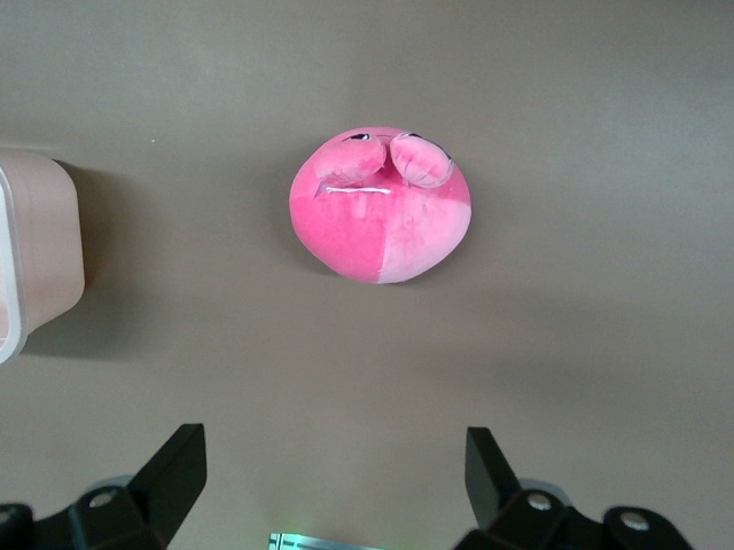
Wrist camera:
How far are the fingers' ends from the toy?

The fingertips are 0.268 m from the toy.

